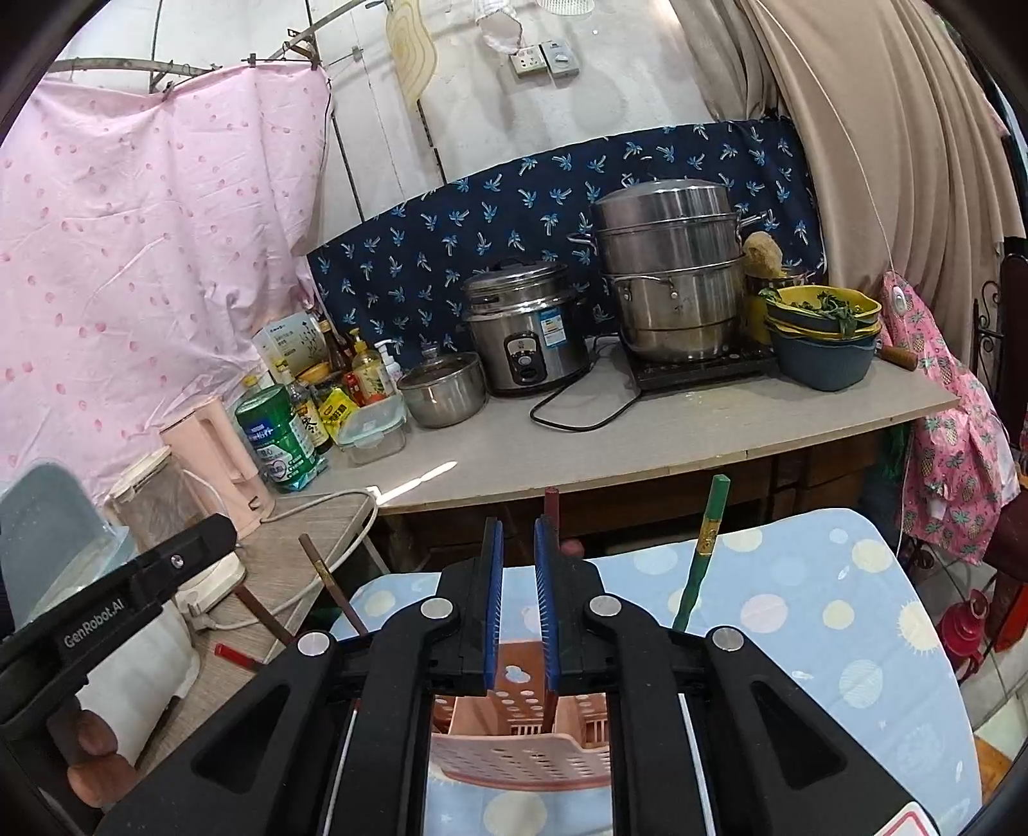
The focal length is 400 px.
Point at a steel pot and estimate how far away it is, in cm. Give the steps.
Location: (444, 390)
Edge pixels: (424, 346), (463, 420)
Span in pixels = √((463 − 424)² + (420 − 346)²) = 84 px
Physical span ≈ 18.1 cm
Depth = focal length × physical span / span in pixels = 400 × 18.1 / 84 = 86.2 cm
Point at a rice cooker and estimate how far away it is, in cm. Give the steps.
Location: (522, 314)
Edge pixels: (512, 265), (540, 391)
Span in pixels = √((540 − 512)² + (391 − 265)²) = 129 px
Physical span ≈ 26.8 cm
Depth = focal length × physical span / span in pixels = 400 × 26.8 / 129 = 83.1 cm
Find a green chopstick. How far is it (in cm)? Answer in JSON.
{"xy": [719, 489], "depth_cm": 16.5}
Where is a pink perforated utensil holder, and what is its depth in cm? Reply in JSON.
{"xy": [494, 744], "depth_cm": 16.9}
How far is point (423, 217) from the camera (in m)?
0.94
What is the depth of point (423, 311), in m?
1.10
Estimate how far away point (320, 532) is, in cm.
54.0
